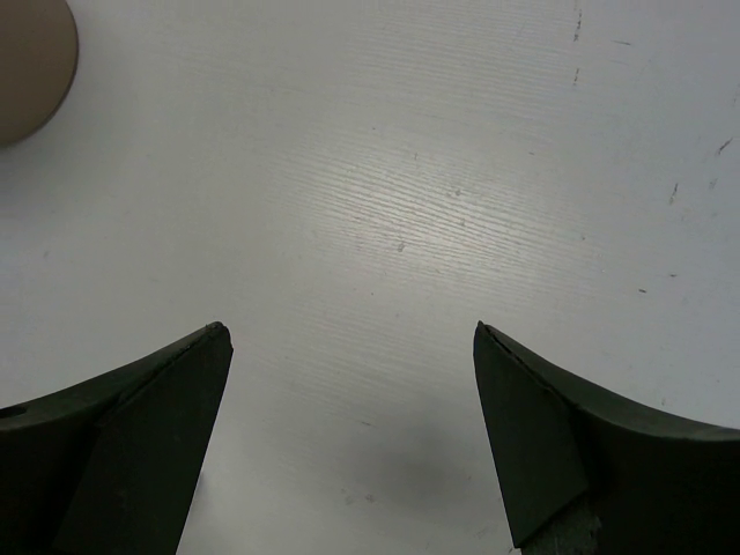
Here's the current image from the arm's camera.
1. the camera and point 230,389 more than 20cm apart?
Yes
2. What's the camera's distance to point 75,30? Answer in cm.
Roughly 37.1cm from the viewpoint.
3. Could you estimate how far point 574,463 is from the camera? Answer in cm.
7.7cm, roughly.
4. How far away from the viewer does point 406,51 sit? Answer in cm.
It's about 33.5cm away.
5. Quick one: depth of point 23,450? Answer in cm.
Close to 6.0cm.
6. Looking at this photo, what's the depth of point 524,296? Answer in cm.
Roughly 31.2cm from the viewpoint.
7. What's the camera depth reading for point 540,295? Answer in cm.
31.0cm or so.
